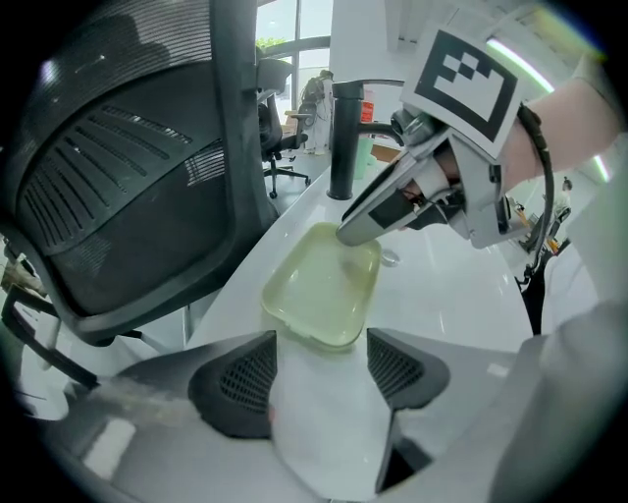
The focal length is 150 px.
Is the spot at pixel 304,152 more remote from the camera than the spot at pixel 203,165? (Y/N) Y
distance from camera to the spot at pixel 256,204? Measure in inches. 5.9 inches
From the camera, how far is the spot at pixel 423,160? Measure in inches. 2.8 inches
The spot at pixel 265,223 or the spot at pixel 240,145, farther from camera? the spot at pixel 265,223
